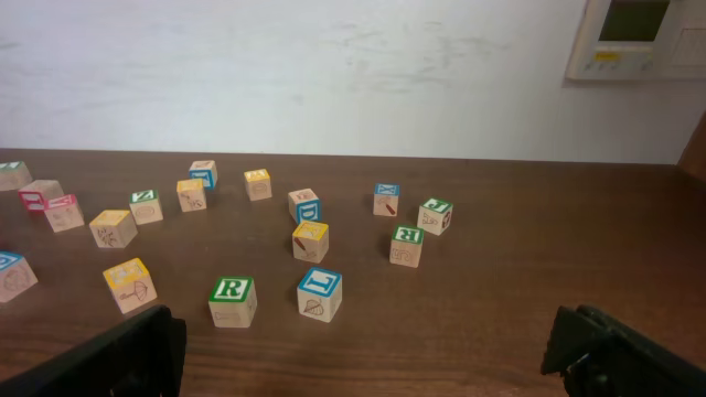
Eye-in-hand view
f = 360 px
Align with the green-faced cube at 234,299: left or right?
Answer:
Left
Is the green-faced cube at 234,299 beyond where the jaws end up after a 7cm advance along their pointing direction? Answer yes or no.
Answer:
Yes
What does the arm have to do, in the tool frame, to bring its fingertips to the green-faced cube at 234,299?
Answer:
Left 9.6cm, down 12.7cm, forward 15.9cm
